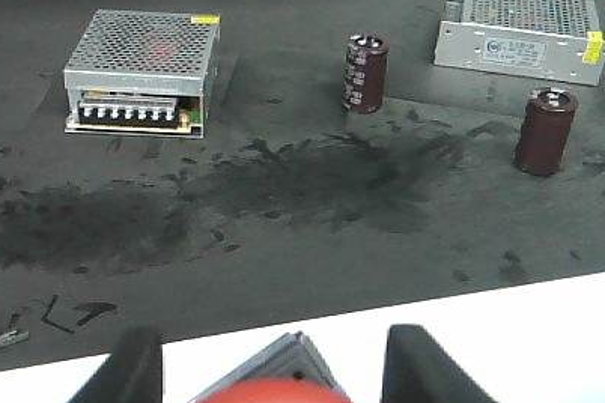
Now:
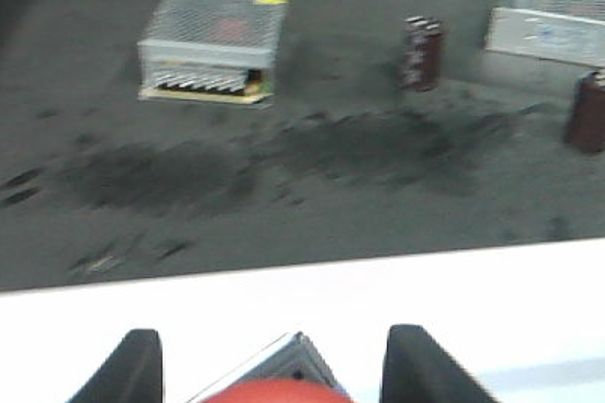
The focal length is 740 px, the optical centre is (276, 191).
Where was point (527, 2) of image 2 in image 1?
[474, 13]
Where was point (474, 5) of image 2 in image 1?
[420, 16]
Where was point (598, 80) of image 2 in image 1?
[548, 100]
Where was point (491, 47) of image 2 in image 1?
[438, 62]
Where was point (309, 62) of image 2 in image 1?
[246, 85]
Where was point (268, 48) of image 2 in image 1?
[201, 73]
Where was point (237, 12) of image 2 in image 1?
[167, 34]
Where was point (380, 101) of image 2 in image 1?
[322, 126]
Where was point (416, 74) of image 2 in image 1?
[358, 96]
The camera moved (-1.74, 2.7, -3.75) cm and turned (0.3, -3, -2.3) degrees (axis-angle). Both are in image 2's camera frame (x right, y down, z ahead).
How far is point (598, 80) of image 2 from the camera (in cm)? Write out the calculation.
Same point in image 1: (548, 100)
Lens distortion: small
Corrected for the turn = (548, 100) rotated by (-0.3, 3, 2.3) degrees = (596, 114)
Shift in y = 114 − 80 = 34 px
Pixels from centre = 114 − 191 = -77 px
Depth = (focal length × move down − pixels from centre × move ahead) ÷ shift = (740 × 2.7 − (-77) × (-3.75)) ÷ 34 = (1998 − 288.75) ÷ 34 = 1709.25 ÷ 34 = 50.3 cm
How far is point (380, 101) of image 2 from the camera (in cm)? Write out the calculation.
Same point in image 1: (322, 126)
Lens distortion: small
Corrected for the turn = (322, 126) rotated by (-0.3, 3, 2.3) degrees = (364, 132)
Shift in y = 132 − 101 = 31 px
Pixels from centre = 132 − 191 = -59 px
Depth = (focal length × move down − pixels from centre × move ahead) ÷ shift = (740 × 2.7 − (-59) × (-3.75)) ÷ 31 = (1998 − 221.25) ÷ 31 = 1776.75 ÷ 31 = 57.3 cm
